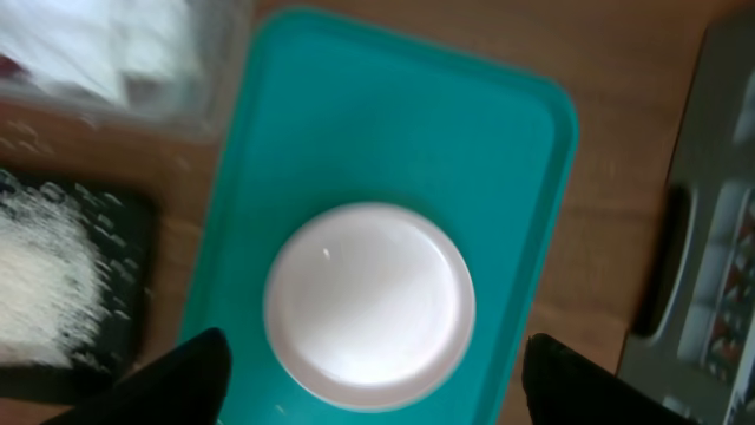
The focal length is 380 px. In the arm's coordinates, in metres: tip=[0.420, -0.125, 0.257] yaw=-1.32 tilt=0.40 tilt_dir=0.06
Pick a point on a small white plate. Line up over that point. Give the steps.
Small white plate: at (371, 294)
Spot straight below the gripper: (355, 231)
Offset right in the image ≈ 0.015 m
Offset up in the image ≈ -0.059 m
Image right, in the arm's axes = (cos(yaw), sin(yaw)) = (cos(-1.32), sin(-1.32)) = (0.248, -0.969)
Image up, in the arm's axes = (-sin(yaw), cos(yaw)) = (0.969, 0.248)
Move = offset right × image right + offset up × image up = 0.015 × (0.248, -0.969) + (-0.059) × (0.969, 0.248) = (-0.053, -0.029) m
New position = tip + move = (0.420, -0.125) + (-0.053, -0.029) = (0.367, -0.154) m
Distance to move = √((-0.053)² + (-0.029)²) = 0.060 m
Lined up before the move (within 0.02 m)? 0.060 ≥ 0.02, so no
